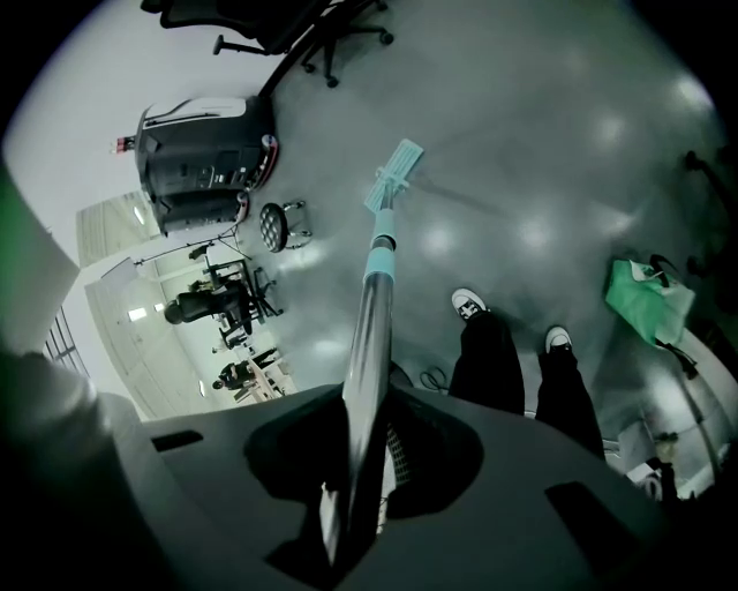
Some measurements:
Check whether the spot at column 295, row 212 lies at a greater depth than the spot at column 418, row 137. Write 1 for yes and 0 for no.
1
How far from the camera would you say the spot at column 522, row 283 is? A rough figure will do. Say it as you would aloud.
fifty-two centimetres
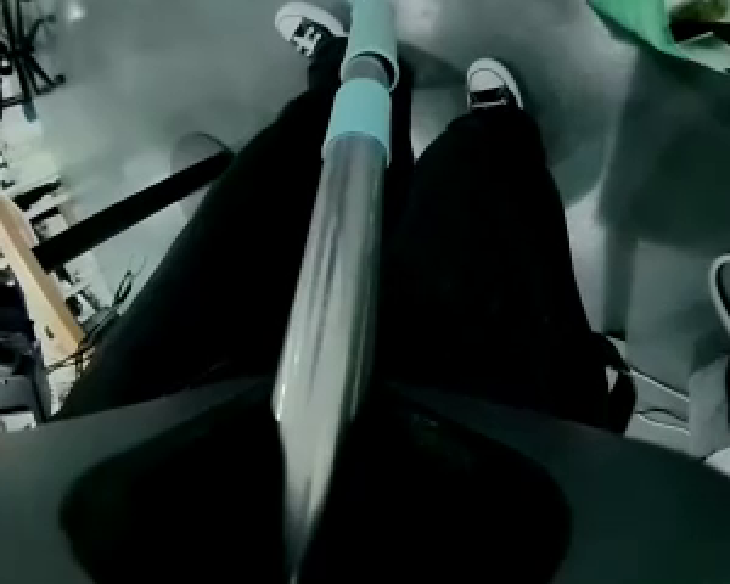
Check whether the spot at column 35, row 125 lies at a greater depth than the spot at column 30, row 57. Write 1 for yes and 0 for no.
1
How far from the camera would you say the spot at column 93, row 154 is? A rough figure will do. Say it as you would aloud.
one hundred seventy-four centimetres
